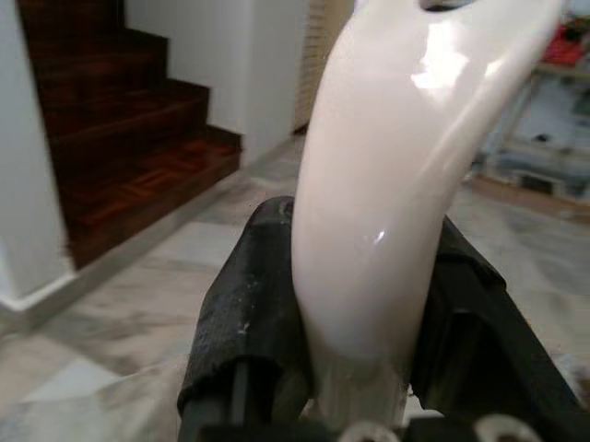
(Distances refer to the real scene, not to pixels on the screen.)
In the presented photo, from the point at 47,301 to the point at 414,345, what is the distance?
1095mm

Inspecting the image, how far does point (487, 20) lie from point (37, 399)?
3.404 feet

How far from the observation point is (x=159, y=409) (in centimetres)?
82.6

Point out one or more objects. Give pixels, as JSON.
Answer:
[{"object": "white dustpan handle", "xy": [387, 185]}]

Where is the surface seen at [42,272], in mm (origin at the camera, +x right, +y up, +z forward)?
(-622, -136, 920)

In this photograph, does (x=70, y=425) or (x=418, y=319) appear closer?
(x=418, y=319)

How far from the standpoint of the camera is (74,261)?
38.72 inches

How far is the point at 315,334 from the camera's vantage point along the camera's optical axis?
6.7 cm

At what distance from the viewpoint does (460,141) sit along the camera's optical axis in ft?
0.27

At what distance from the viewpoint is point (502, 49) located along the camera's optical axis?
7.4 centimetres

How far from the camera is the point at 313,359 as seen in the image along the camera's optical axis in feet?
0.23

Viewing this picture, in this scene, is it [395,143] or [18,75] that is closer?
[395,143]

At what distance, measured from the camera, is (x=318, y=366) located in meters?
0.07

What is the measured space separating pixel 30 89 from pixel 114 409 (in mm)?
721

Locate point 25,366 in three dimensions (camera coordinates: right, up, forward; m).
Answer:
(-0.615, -0.340, 0.855)

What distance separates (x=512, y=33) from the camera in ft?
0.24

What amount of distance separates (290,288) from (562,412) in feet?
0.18
